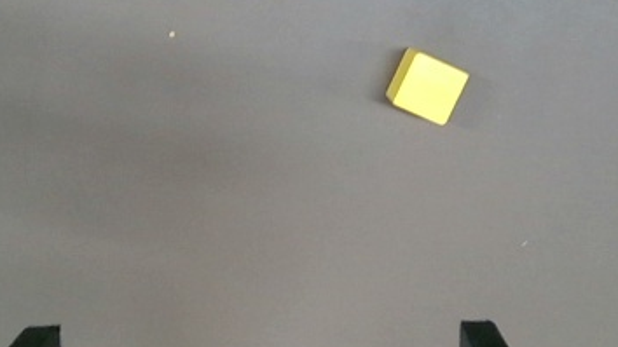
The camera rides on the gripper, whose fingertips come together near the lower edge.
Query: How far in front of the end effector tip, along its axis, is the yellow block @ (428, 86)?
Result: around 42.7 cm
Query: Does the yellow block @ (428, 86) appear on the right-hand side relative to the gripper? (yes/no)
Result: yes
